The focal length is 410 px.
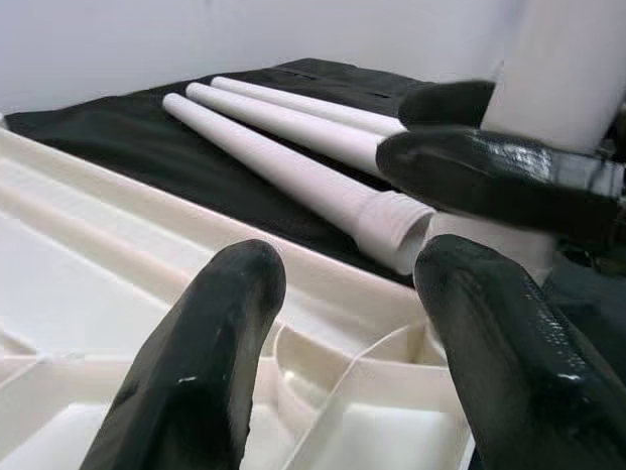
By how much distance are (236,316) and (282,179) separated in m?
0.307

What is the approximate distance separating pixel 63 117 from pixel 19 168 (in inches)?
6.18

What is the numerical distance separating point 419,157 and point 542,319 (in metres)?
0.067

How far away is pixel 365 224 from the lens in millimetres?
284

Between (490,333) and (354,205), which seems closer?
(490,333)

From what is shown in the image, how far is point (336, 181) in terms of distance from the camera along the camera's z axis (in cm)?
32.9

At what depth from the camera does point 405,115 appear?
0.187 metres

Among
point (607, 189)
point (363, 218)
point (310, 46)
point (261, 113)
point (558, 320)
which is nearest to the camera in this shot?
point (558, 320)

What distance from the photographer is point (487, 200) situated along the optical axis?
4.32 inches

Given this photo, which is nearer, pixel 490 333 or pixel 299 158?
pixel 490 333

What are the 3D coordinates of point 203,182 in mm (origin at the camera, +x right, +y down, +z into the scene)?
(-106, -51, 397)

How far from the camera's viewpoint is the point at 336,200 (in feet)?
1.033

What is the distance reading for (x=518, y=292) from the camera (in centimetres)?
6.7

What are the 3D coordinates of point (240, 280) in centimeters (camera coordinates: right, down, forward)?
(-1.3, 0.8, 7.6)

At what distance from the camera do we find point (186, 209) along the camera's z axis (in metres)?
0.276

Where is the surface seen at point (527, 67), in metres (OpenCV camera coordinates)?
(0.062, -0.048, 0.117)

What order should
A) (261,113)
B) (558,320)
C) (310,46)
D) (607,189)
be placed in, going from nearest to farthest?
1. (558,320)
2. (607,189)
3. (261,113)
4. (310,46)

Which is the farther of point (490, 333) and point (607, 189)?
point (607, 189)

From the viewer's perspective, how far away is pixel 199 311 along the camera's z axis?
66 mm

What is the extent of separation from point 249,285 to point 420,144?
69 millimetres

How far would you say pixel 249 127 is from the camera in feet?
1.614

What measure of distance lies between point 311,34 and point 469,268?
0.892 metres
